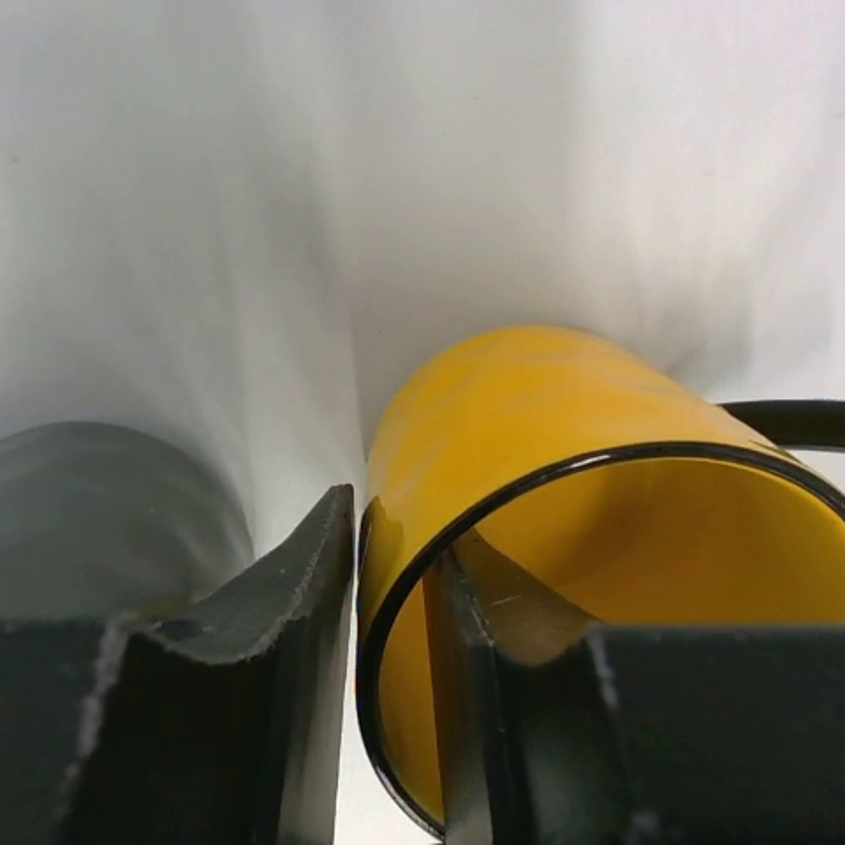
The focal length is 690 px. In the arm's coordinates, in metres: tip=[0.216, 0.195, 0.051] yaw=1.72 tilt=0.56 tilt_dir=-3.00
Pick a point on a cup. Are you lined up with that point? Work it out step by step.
Cup: pixel (653, 502)
Spot straight below the gripper: (388, 503)
Error right in the image ≈ 0.065 m
Error up in the image ≈ -0.009 m
Image right, in the arm's axes = (cos(yaw), sin(yaw)) = (cos(1.72), sin(1.72)) = (-0.149, 0.989)
Image up, in the arm's axes = (-sin(yaw), cos(yaw)) = (-0.989, -0.149)
Move = error right × image right + error up × image up = 0.065 × (-0.149, 0.989) + (-0.009) × (-0.989, -0.149) = (-0.001, 0.066) m
New position = tip + move = (0.216, 0.195) + (-0.001, 0.066) = (0.215, 0.261) m
Distance to move = √((-0.001)² + 0.066²) = 0.066 m
Lined up (within 0.02 m)? 0.066 ≥ 0.02, so no
